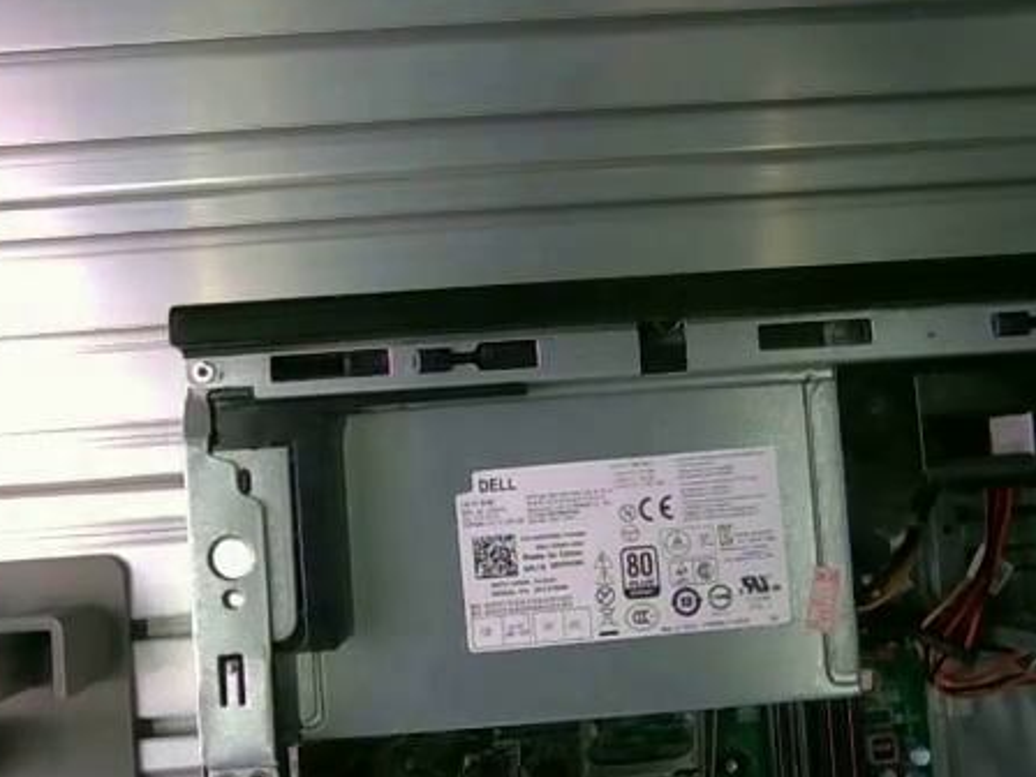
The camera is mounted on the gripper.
(1) What is the distance between the camera and the power supply?
a. 216 mm b. 106 mm
Solution: a.
(2) check: width of the power supply < 100 mm?
a. Yes b. No
Solution: a.
(3) From end to end, how long is the power supply?
a. 118 mm b. 11 mm c. 25 mm d. 54 mm
Solution: a.
(4) please estimate depth for the ribbed table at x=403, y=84
a. 664 mm b. 1159 mm c. 380 mm
Solution: c.
